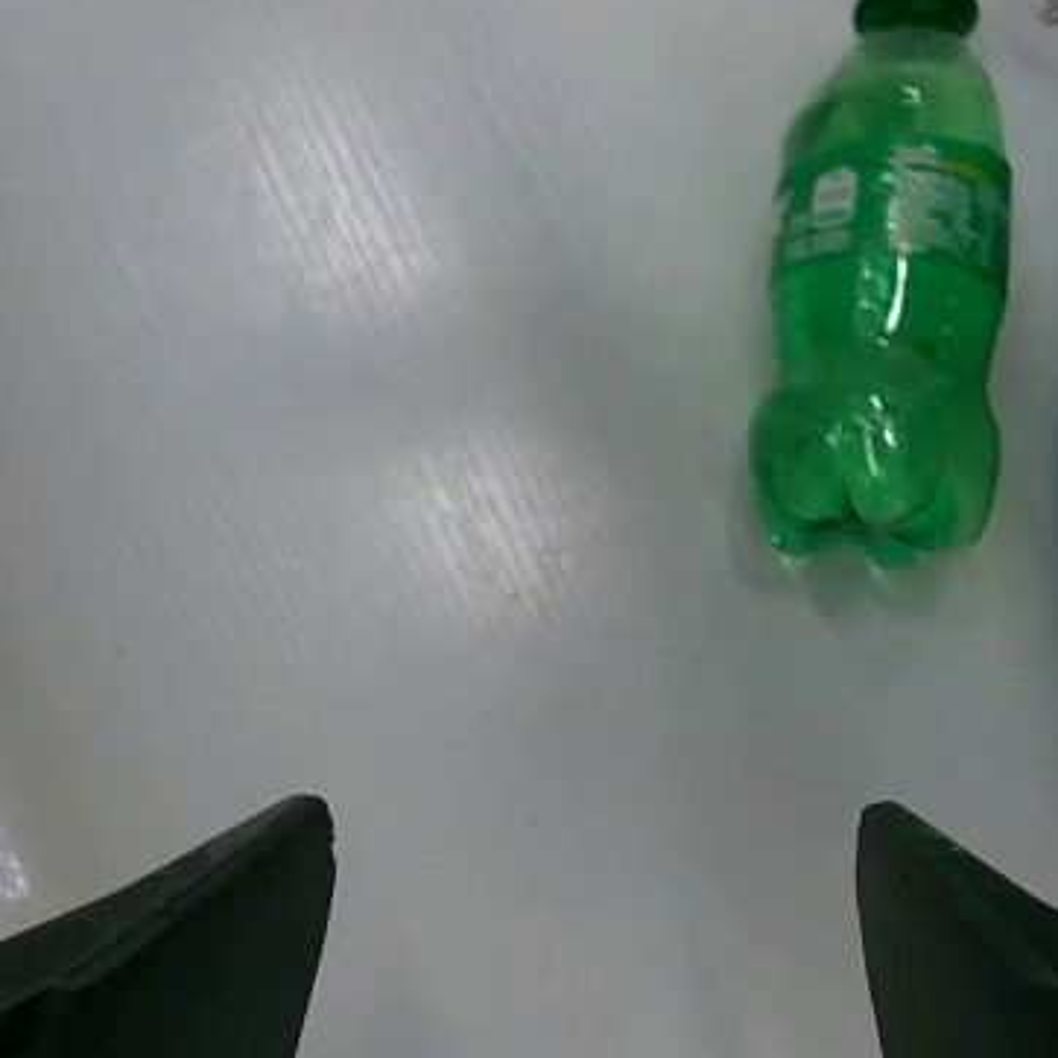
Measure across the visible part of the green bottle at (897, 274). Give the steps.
True size ≈ 5.5 cm
Edges: (772, 268), (1006, 281)
Apparent size = √((1006 - 772)² + (281 - 268)²) = 234 px
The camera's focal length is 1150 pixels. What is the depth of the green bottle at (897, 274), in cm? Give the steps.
Distance from the camera = focal length · true size / apparent size = 1150 · 5.5 / 234 = 27.0 cm
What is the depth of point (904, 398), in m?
0.26
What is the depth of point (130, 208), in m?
0.30
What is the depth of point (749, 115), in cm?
31.9
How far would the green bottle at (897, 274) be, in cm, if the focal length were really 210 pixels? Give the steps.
Distance from the camera = focal length · true size / apparent size = 210 · 5.5 / 234 = 4.9 cm
